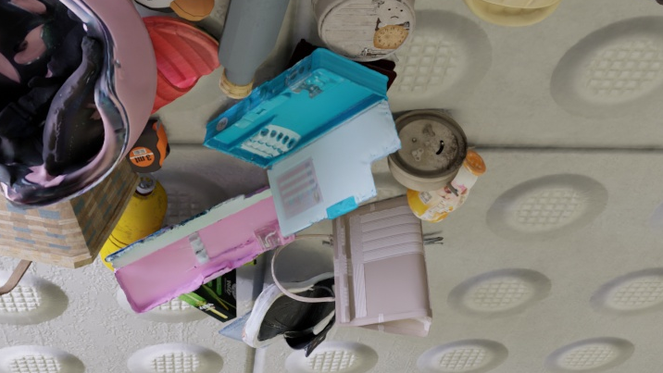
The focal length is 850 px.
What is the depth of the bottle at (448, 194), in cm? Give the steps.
Edges: (412, 212), (485, 164)
Physical span: about 10.9 cm
Span in pixels = sqrt((485 - 412)^2 + (212 - 164)^2) = 87 px
Distance from the camera = focal length * physical span / span in pixels = 850 * 10.9 / 87 = 106.5 cm
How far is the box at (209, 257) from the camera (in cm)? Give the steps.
Edges: (119, 285), (277, 213)
Physical span: about 21.5 cm
Span in pixels = sqrt((277 - 119)^2 + (285 - 213)^2) = 174 px
Distance from the camera = focal length * physical span / span in pixels = 850 * 21.5 / 174 = 105.0 cm
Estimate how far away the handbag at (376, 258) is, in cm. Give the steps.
Edges: (389, 198), (389, 333)
Physical span: about 17.5 cm
Span in pixels = 333 - 198 = 135 px
Distance from the camera = focal length * physical span / span in pixels = 850 * 17.5 / 135 = 110.2 cm
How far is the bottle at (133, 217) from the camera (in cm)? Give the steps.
Edges: (159, 181), (112, 269)
Physical span: about 12.6 cm
Span in pixels = sqrt((159 - 112)^2 + (269 - 181)^2) = 100 px
Distance from the camera = focal length * physical span / span in pixels = 850 * 12.6 / 100 = 107.1 cm
